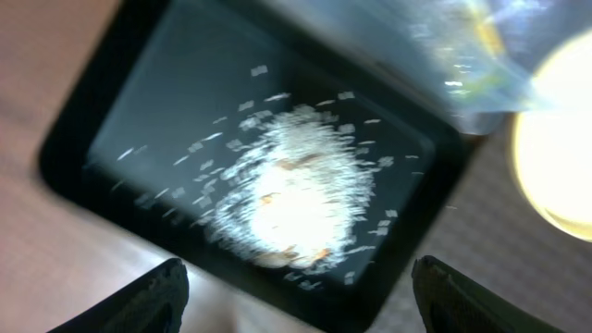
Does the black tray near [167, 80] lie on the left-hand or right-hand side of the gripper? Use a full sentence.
To reach the black tray near [167, 80], the hand has to go left.
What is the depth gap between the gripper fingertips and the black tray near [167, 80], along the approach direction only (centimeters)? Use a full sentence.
In the gripper's forward direction, the gap from the tips to the black tray near [167, 80] measures 17.3 cm.
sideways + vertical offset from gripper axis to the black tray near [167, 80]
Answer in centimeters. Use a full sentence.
The alignment correction needed for the black tray near [167, 80] in the end effector's frame is 10.3 cm left and 3.0 cm up.
